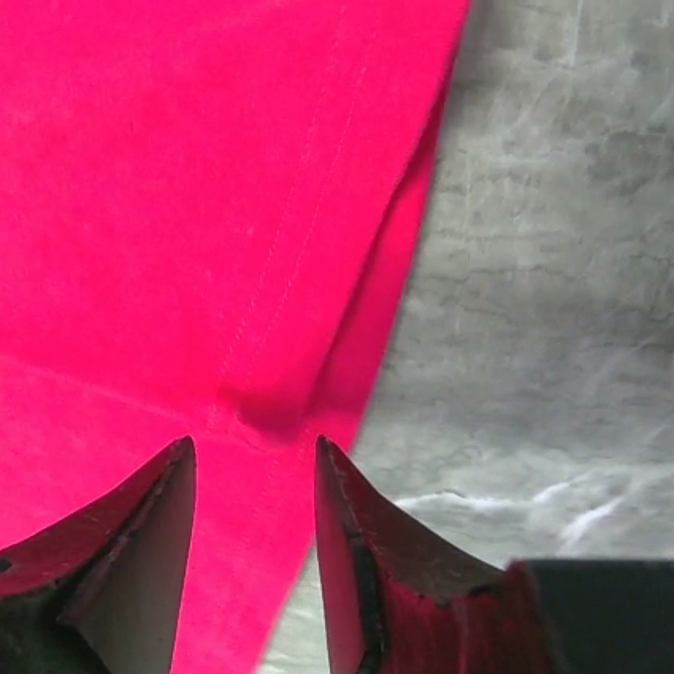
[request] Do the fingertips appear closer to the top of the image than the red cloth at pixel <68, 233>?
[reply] no
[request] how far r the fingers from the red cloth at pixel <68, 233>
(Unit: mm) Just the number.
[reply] 75
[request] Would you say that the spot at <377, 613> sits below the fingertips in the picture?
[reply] yes
